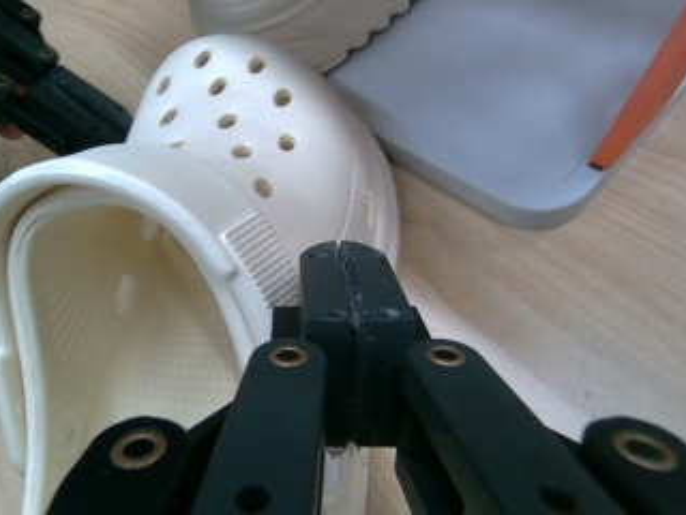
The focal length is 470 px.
> Where along the depth axis is the spot at (614, 157), counting from the camera? Tell me briefly.
6.9in from the camera.
> What is the distance between the spot at (648, 84) and the spot at (635, 123), measured point to point? Tell me briefly.
Roughly 0.5in in a straight line.
> How much distance lies between the spot at (269, 149) and the spot at (614, 157), point to point? Tell me briefly.
The distance is about 4.9in.
> Say whether the spot at (290, 198) is located less than 3in from the camera that shot this.
no
> In terms of distance to the camera, which is greater: the spot at (648, 84) or the spot at (376, 327)? Tell me briefly.
The more distant is the spot at (648, 84).
> i need the depth for the spot at (635, 123)
Tell me briefly.
6.7in from the camera.
